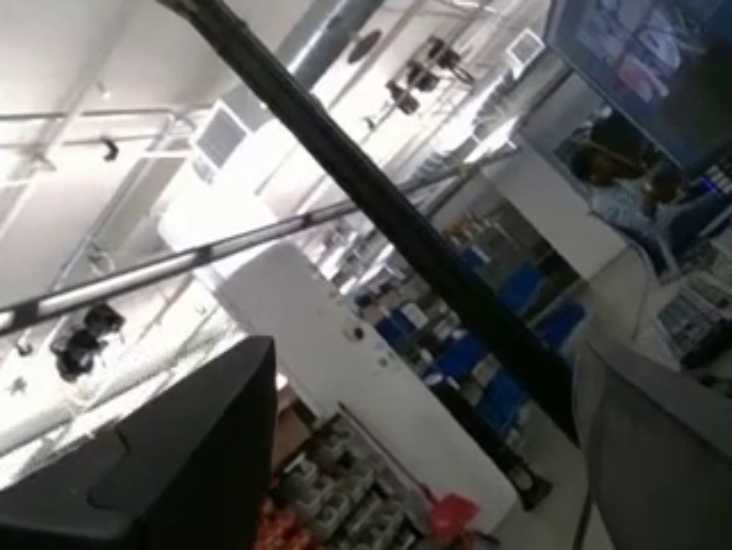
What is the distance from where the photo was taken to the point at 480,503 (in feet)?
17.75

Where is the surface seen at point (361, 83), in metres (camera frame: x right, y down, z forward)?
(-0.032, -1.347, 5.115)

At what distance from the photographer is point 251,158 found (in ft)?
15.07

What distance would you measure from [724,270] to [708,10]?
526 millimetres

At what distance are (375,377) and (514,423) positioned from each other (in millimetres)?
1236

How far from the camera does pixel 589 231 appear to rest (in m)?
5.07

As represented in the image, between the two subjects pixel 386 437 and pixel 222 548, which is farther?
pixel 386 437

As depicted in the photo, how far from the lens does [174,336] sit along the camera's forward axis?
558.3 centimetres

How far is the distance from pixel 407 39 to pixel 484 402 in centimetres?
285.1

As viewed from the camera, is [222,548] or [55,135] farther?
[55,135]

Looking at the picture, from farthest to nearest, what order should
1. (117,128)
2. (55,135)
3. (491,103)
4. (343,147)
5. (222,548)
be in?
(491,103) → (117,128) → (55,135) → (343,147) → (222,548)

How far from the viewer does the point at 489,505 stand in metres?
5.40

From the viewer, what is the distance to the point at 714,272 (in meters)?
1.37

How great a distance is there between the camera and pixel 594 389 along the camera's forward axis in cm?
9.9

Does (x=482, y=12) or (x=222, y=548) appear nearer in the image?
(x=222, y=548)

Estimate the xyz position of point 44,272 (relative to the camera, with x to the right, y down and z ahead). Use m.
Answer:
(-1.906, -0.015, 4.328)

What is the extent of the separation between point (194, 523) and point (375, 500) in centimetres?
561.5

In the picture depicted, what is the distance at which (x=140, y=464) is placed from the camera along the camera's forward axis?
0.222 feet

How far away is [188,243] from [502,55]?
2.60m

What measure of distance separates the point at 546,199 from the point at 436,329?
1.34m

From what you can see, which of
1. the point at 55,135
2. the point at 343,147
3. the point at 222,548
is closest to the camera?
the point at 222,548

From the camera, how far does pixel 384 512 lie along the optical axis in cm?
540.8

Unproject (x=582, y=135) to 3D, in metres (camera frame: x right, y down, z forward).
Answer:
(1.471, -0.947, 4.963)
